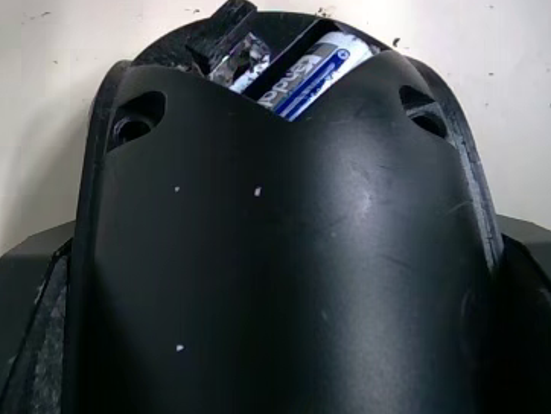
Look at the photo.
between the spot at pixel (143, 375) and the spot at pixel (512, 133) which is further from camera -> The spot at pixel (512, 133)
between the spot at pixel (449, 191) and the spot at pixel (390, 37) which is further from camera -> The spot at pixel (390, 37)
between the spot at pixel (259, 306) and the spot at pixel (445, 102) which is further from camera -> The spot at pixel (445, 102)
